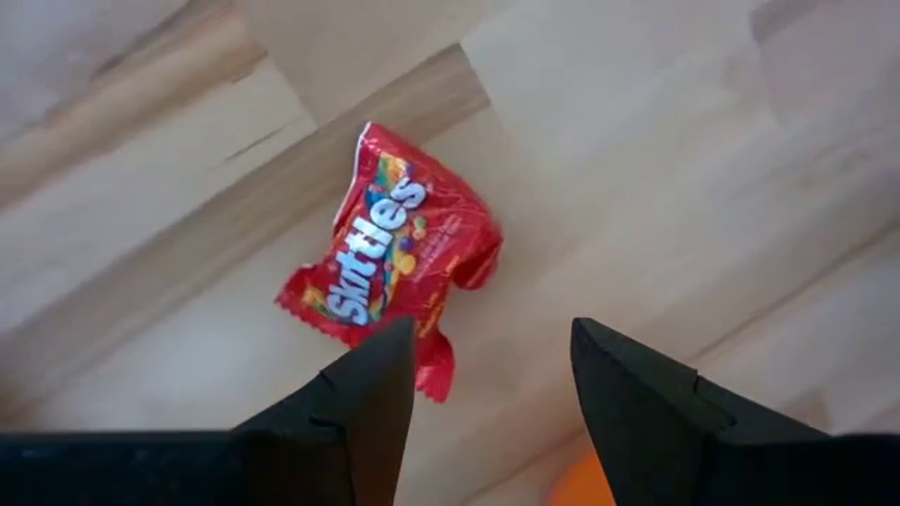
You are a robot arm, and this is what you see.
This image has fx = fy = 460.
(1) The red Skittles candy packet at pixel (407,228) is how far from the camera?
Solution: From the viewpoint of this photo, the red Skittles candy packet at pixel (407,228) is 0.137 m away.
